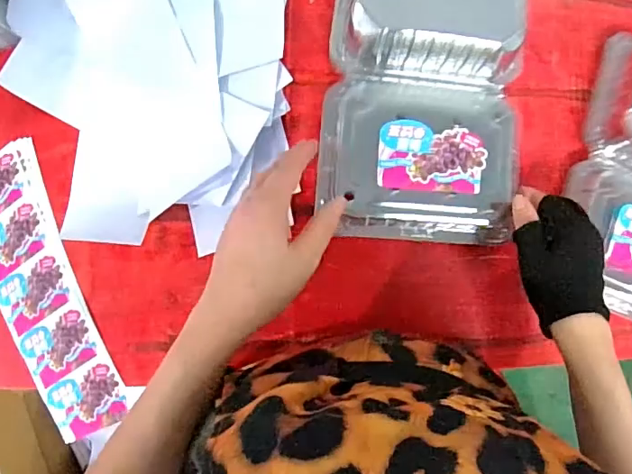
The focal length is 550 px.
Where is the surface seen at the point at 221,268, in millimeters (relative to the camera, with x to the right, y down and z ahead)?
(-69, 22, 398)

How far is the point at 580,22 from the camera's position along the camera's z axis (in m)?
0.55

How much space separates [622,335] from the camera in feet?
1.79

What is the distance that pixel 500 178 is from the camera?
0.47m

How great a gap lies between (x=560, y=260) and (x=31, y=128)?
562 mm

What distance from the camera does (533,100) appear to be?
1.816ft

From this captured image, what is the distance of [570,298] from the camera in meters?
0.41

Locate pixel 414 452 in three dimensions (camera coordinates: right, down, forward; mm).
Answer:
(43, 100, 239)

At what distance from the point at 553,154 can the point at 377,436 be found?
1.363ft

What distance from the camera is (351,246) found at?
557 mm

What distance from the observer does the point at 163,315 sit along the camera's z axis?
54.3cm

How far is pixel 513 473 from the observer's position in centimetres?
22.5

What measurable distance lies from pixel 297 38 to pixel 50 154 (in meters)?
0.29

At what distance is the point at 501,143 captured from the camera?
1.535ft

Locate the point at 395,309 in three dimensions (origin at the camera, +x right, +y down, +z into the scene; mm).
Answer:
(81, 73, 551)
